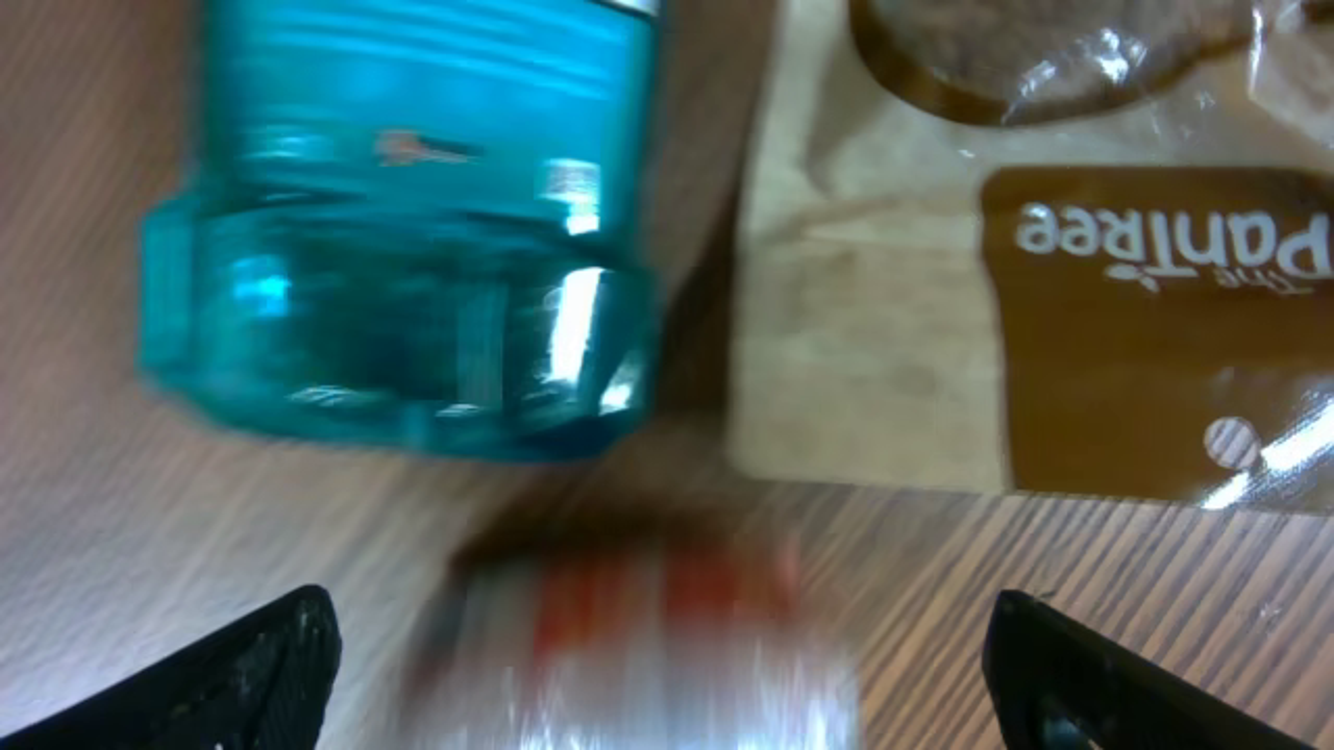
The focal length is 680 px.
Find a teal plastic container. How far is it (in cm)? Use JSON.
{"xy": [397, 230], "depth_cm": 9.8}
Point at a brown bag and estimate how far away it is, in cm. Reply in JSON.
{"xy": [1043, 313], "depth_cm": 11.7}
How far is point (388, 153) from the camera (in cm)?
9.6
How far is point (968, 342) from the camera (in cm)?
11.5
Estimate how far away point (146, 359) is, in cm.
9.8
